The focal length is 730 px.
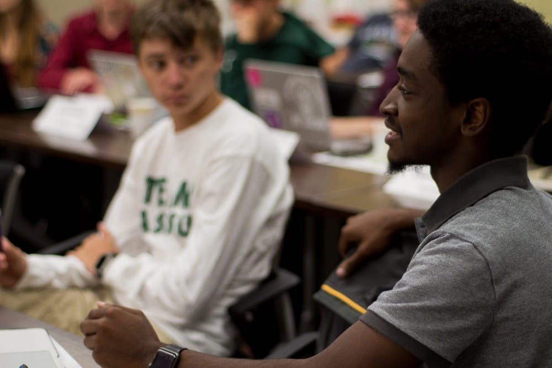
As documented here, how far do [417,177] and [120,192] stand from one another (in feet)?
2.74

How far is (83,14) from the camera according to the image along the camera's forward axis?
13.8 feet

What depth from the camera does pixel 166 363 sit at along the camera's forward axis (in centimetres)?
100

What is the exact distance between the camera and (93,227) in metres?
3.32

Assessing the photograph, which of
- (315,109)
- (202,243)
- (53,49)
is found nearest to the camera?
(202,243)

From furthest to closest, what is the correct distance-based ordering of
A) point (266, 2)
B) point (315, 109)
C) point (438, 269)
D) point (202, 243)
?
point (266, 2), point (315, 109), point (202, 243), point (438, 269)

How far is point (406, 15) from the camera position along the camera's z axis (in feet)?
8.76

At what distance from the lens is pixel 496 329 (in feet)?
2.99

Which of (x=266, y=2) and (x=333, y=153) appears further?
(x=266, y=2)

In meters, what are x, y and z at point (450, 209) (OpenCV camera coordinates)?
(0.24, 0.04, 1.00)

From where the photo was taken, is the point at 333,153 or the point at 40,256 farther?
the point at 333,153

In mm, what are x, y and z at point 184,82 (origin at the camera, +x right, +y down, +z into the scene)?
(-224, -248, 1774)

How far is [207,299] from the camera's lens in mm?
1580

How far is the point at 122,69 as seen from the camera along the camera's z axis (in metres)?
3.17

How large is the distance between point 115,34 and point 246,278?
8.99 feet

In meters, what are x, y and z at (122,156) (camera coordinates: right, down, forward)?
(-0.53, -0.09, 2.51)

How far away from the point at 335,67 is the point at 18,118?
231 cm

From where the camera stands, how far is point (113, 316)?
3.53ft

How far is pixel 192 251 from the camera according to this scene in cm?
157

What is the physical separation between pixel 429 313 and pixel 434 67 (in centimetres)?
32

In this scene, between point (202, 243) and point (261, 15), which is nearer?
point (202, 243)

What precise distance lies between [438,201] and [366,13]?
6590 millimetres

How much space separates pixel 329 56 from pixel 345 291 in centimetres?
237
